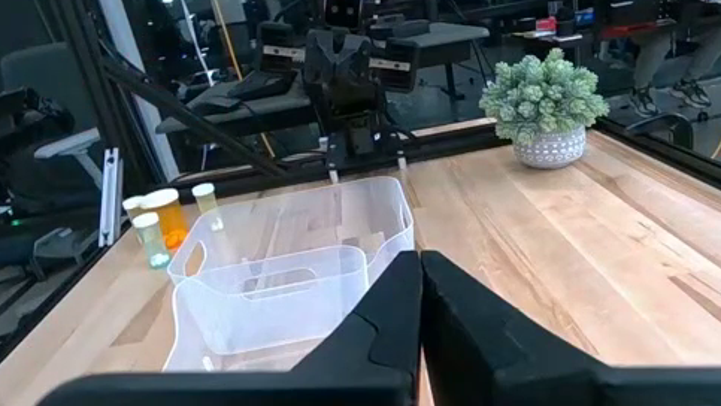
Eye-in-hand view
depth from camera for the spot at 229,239 60.3 centimetres
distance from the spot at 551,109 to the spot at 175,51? 355.5 centimetres
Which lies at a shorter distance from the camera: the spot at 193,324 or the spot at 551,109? The spot at 193,324
